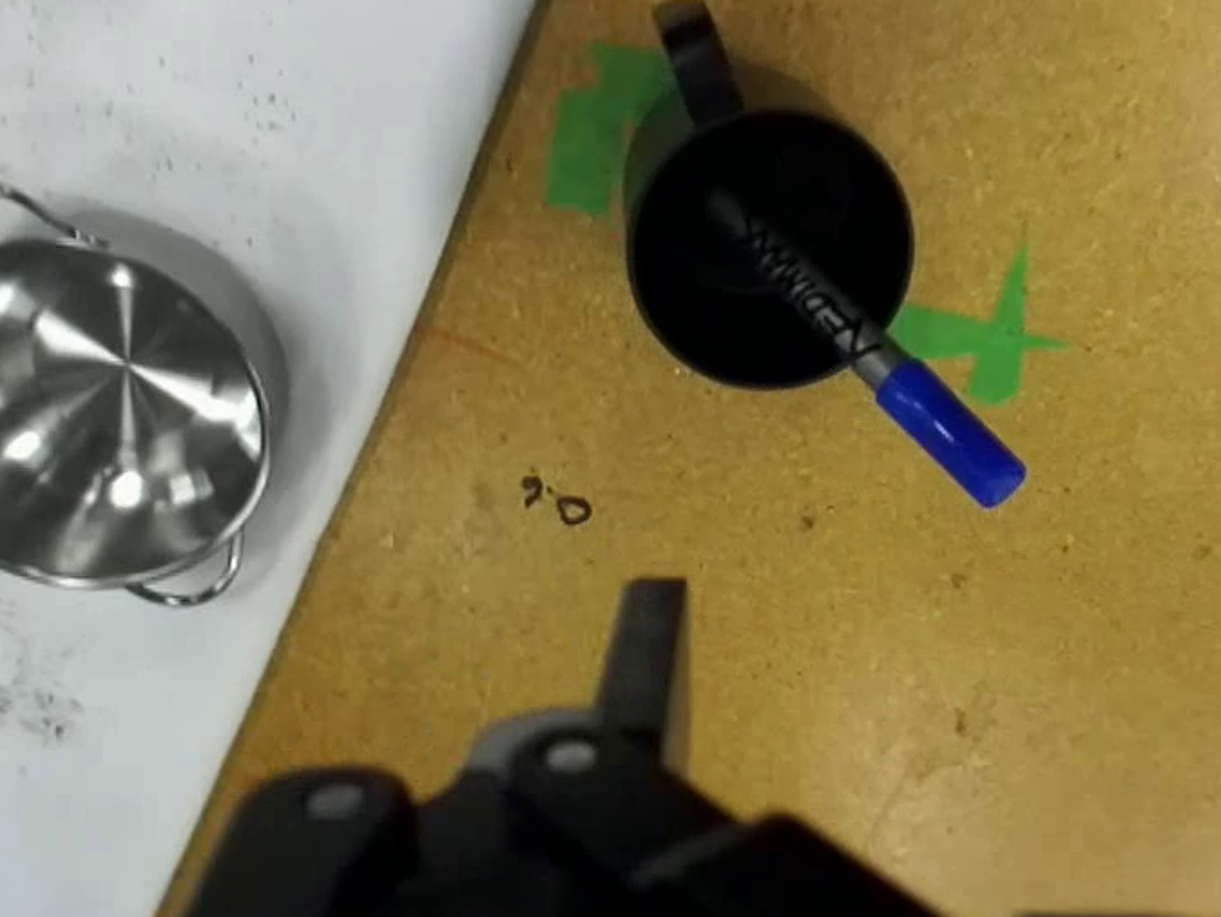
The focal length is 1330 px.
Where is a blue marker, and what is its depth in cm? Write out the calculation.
Pixel: (919, 403)
Edges: (713, 196), (1010, 493)
Size in pixels = sqrt((1010 - 713)^2 + (493 - 196)^2) = 420 px
Physical size: about 12.2 cm
Distance = focal length * physical size / size in pixels = 1330 * 12.2 / 420 = 38.6 cm
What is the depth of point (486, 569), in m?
0.523
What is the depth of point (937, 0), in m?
0.449
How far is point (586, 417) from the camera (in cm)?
50.0
